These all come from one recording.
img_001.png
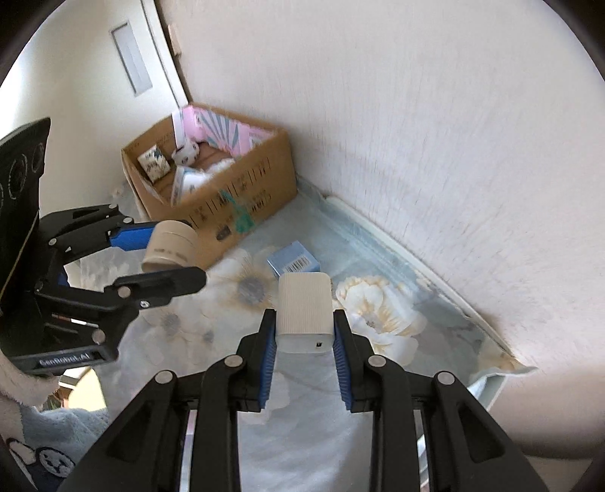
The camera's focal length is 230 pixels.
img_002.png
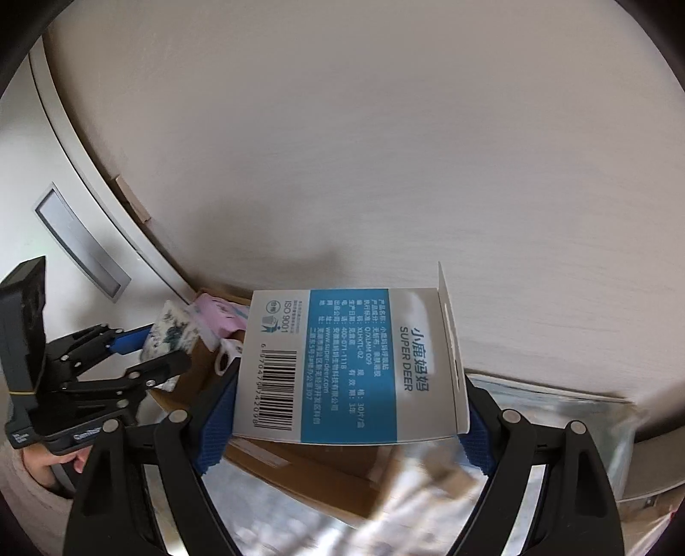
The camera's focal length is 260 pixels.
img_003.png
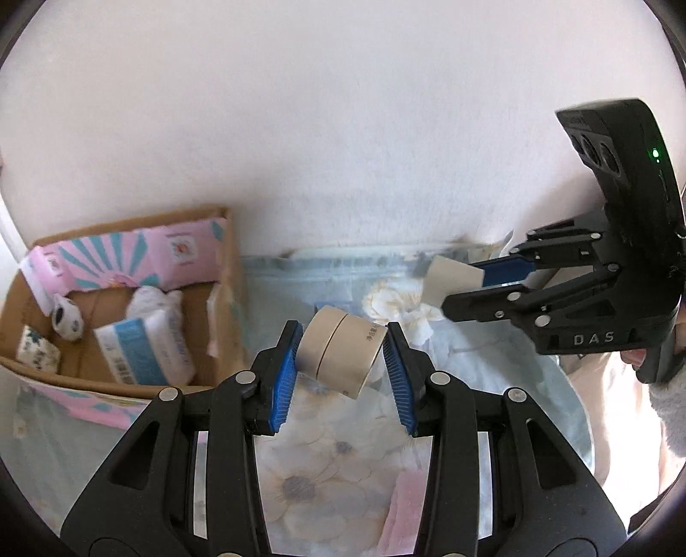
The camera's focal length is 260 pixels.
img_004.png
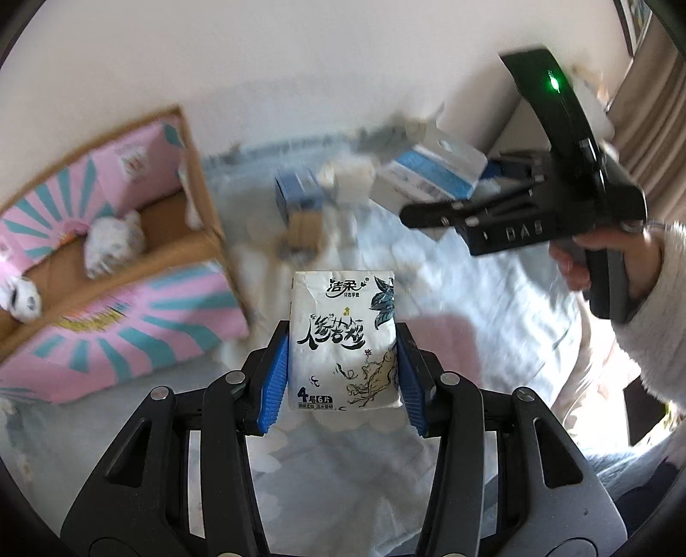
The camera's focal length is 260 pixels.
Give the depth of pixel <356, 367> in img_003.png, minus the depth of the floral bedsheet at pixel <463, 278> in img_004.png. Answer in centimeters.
-14.0 cm
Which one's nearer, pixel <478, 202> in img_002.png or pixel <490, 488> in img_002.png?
pixel <490, 488> in img_002.png
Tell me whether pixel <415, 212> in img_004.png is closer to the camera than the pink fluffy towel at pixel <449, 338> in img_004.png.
yep
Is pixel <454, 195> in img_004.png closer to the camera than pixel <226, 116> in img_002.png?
nope
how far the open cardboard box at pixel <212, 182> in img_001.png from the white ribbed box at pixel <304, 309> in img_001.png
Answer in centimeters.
about 14.5 cm
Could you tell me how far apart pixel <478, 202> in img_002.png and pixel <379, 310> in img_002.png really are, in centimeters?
about 7.7 cm
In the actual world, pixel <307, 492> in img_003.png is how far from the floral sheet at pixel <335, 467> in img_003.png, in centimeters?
about 2.7 cm
